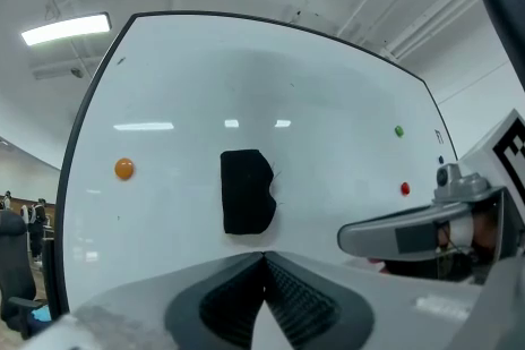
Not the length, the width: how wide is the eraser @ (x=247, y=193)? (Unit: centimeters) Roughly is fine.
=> Looks like 7cm.
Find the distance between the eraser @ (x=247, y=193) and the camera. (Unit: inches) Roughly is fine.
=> Estimated at 9in.
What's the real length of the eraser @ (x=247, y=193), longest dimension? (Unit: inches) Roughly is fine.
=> Probably 5in.
